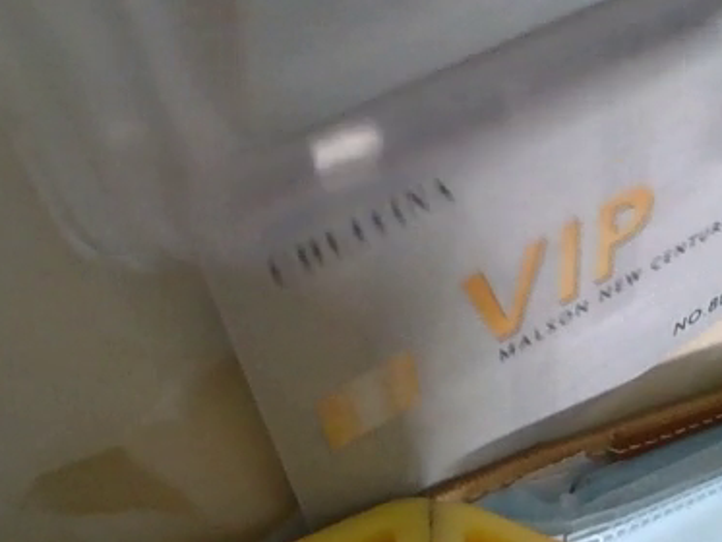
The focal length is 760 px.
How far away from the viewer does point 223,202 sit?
0.071 metres

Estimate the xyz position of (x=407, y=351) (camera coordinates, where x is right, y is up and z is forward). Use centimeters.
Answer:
(0.5, -0.9, 8.4)

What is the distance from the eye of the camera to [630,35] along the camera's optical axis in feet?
0.266

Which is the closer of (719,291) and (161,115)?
(161,115)

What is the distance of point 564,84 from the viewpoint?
79mm

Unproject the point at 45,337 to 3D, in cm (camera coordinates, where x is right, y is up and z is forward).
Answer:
(-2.7, -0.6, 6.9)

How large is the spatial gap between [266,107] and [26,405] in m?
0.034

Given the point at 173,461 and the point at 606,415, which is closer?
the point at 173,461

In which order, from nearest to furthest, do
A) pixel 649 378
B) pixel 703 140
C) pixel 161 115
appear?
1. pixel 161 115
2. pixel 703 140
3. pixel 649 378

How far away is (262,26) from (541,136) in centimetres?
3.1

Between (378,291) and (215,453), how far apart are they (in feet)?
0.079

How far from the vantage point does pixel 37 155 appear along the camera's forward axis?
6.3 centimetres

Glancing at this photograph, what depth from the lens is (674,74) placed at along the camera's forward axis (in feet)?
0.274

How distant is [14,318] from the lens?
67mm

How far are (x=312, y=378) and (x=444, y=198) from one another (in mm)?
23

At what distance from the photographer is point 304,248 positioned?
7.4 cm

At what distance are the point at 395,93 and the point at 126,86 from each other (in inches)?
0.97

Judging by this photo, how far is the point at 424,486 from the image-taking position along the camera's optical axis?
0.095 metres

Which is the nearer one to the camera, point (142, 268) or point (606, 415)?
point (142, 268)

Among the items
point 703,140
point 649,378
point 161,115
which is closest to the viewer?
point 161,115

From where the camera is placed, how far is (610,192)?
8.6 cm

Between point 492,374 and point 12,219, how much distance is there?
2.15 inches

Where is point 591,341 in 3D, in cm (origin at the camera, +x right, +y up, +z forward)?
(3.0, -0.9, 9.8)
